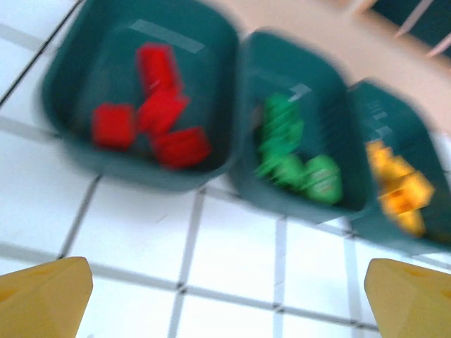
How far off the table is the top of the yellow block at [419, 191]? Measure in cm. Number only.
6.8

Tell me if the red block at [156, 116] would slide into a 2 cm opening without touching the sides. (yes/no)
No

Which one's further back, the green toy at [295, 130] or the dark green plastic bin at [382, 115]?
dark green plastic bin

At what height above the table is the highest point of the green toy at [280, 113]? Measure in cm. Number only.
5.7

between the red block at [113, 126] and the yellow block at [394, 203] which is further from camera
yellow block

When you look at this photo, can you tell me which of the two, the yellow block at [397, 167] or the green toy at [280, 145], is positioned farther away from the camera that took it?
yellow block

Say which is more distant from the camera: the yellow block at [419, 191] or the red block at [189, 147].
yellow block

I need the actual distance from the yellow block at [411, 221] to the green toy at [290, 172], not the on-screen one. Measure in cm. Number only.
21.1

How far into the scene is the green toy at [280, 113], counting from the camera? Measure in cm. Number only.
31.1

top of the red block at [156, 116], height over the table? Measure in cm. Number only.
3.4

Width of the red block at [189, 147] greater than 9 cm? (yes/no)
No

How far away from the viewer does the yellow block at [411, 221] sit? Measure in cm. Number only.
38.2

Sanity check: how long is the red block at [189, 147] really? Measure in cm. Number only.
5.8

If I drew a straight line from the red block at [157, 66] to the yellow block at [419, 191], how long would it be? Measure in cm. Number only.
34.3

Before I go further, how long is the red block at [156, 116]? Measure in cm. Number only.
4.9

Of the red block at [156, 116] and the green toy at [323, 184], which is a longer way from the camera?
green toy

